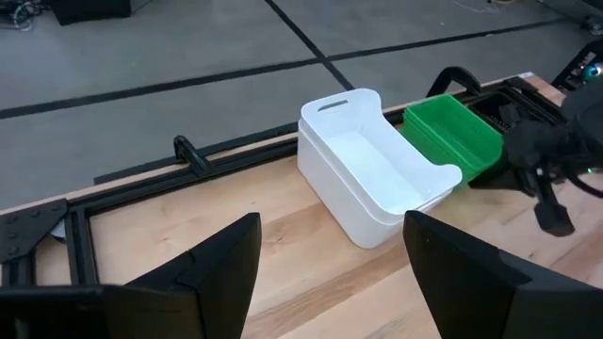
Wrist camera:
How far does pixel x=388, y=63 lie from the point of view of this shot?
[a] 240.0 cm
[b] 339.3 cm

a

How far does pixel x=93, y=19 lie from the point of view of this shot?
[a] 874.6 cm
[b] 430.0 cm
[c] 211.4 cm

c

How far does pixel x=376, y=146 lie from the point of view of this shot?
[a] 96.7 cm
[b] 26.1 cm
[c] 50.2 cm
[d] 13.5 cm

c

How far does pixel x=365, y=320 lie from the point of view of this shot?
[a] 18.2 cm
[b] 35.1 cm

b

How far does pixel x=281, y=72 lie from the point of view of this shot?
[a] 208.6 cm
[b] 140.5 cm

a

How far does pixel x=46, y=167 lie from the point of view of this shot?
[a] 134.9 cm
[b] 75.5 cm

a

